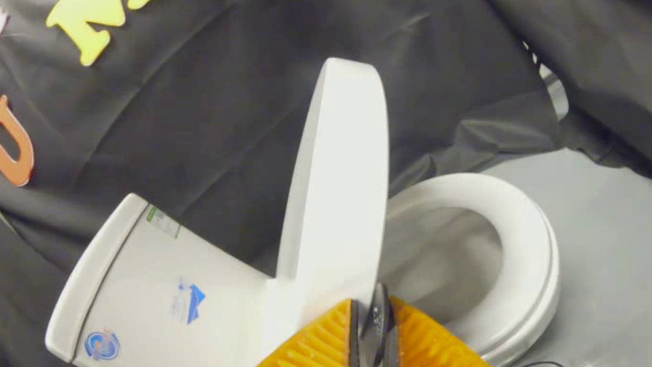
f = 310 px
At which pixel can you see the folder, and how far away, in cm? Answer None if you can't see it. None
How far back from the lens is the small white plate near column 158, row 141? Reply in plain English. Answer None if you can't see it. None
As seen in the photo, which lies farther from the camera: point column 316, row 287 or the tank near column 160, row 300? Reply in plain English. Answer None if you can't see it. The tank near column 160, row 300 is more distant.
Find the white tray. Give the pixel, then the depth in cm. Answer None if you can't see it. None
